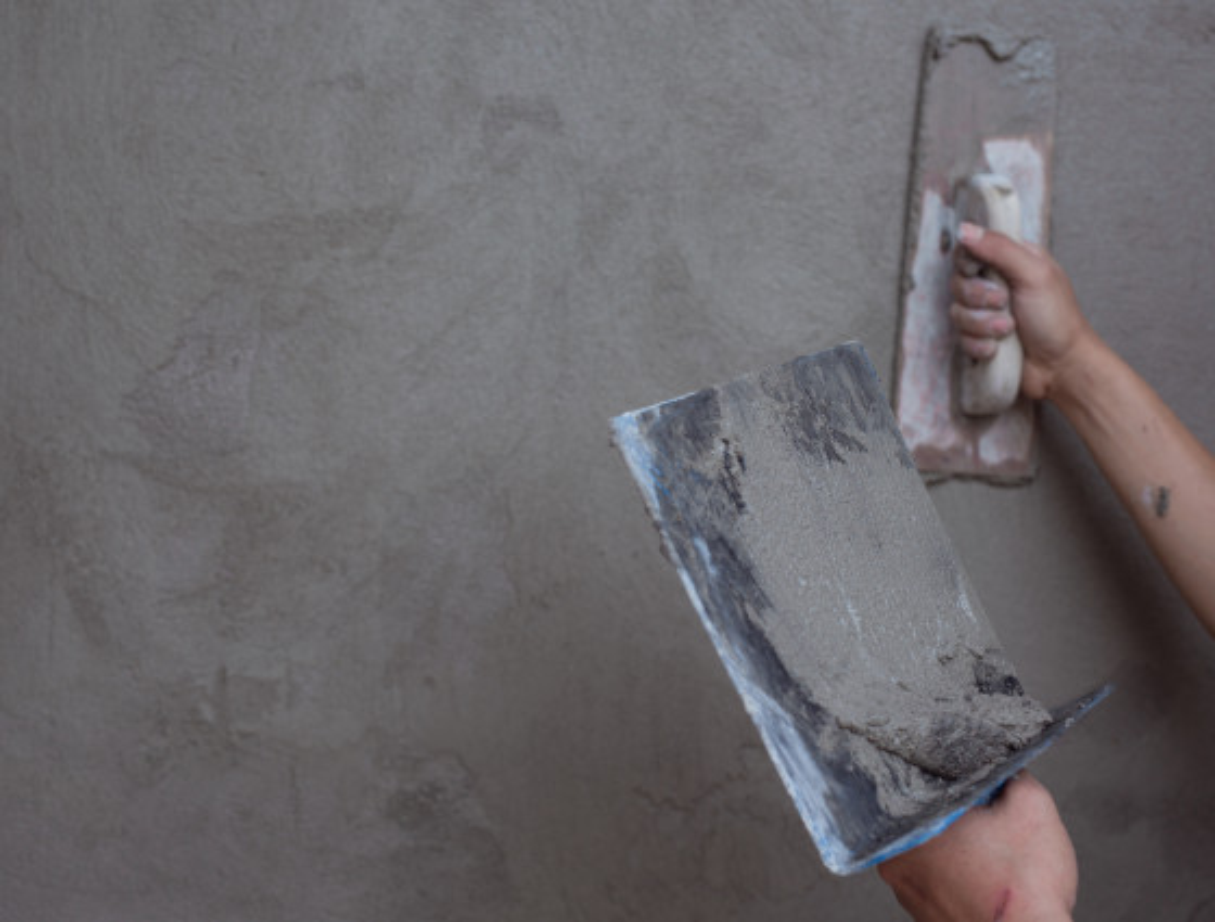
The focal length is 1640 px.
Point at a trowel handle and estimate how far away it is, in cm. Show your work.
Location: (1009, 354)
Endpoints: (990, 415), (992, 174)
Apparent span = √((992 − 990)² + (415 − 174)²) = 241 px
Physical span ≈ 14.0 cm
Distance from the camera = focal length × physical span / apparent span = 1640 × 14.0 / 241 = 95.3 cm
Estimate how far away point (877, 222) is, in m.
0.967
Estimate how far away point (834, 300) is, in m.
0.962
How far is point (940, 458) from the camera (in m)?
0.981
